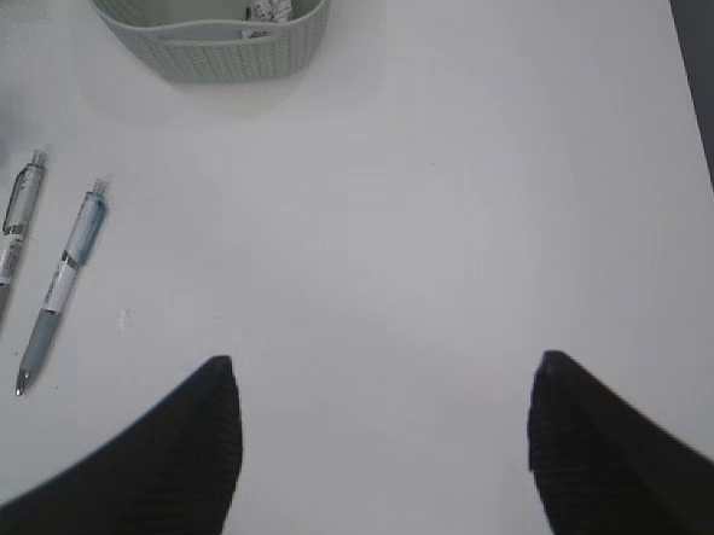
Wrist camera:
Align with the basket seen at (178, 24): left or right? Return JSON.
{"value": "left"}

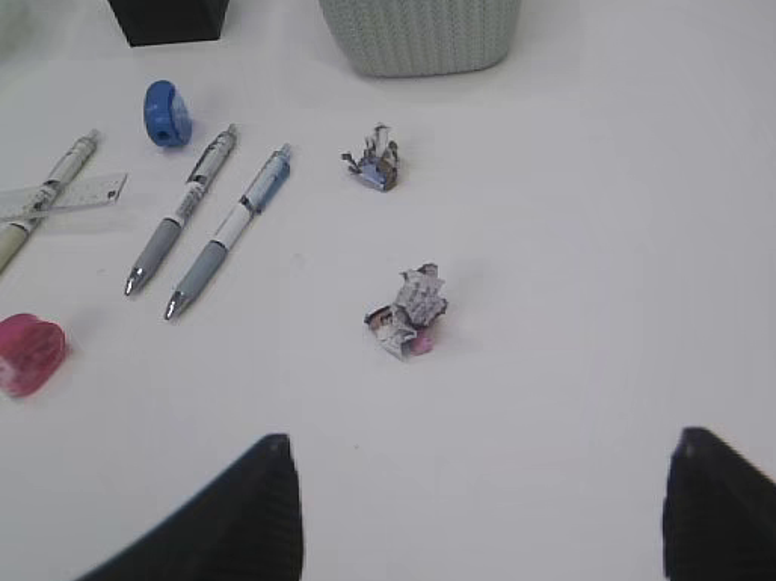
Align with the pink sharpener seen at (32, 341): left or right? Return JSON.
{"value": "left"}

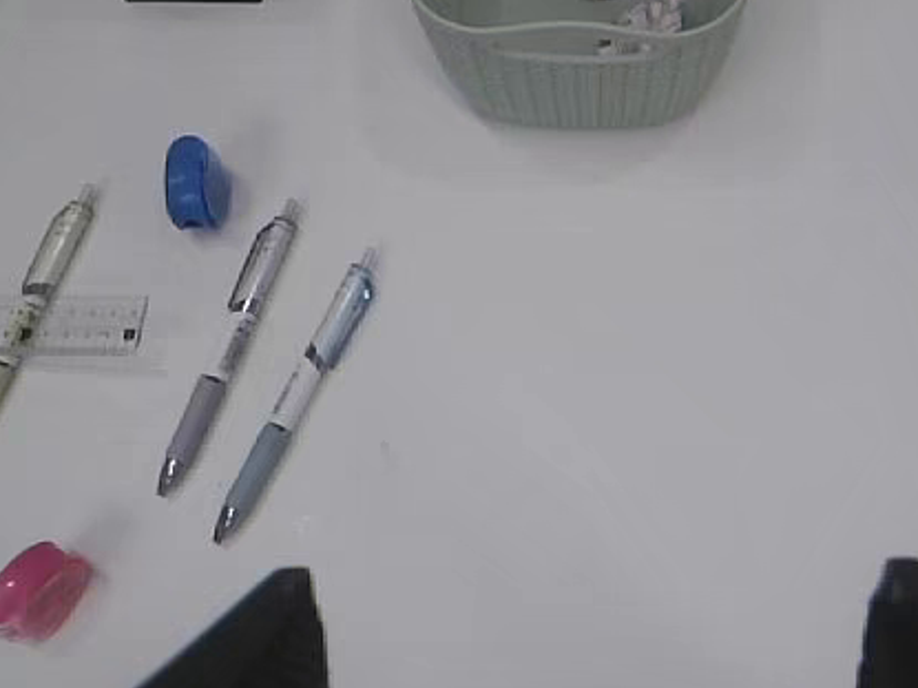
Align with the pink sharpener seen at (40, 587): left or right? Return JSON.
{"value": "left"}

